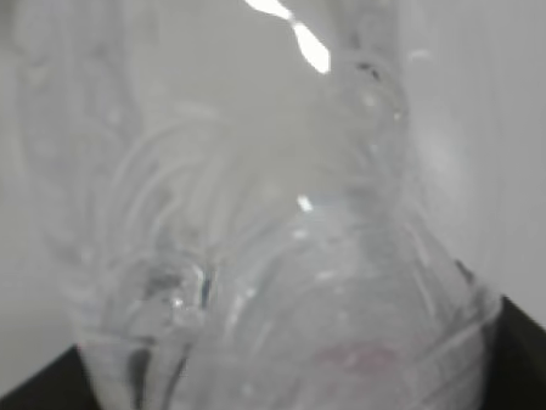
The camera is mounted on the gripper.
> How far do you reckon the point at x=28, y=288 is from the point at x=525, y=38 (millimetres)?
They're about 259 millimetres apart.
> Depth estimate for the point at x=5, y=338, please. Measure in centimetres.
Its depth is about 22.4 centimetres.
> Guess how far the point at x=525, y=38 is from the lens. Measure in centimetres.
Approximately 30.0 centimetres.
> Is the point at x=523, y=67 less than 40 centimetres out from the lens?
Yes.
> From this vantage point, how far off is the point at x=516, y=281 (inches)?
11.6 inches.
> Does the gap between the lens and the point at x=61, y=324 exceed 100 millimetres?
Yes.
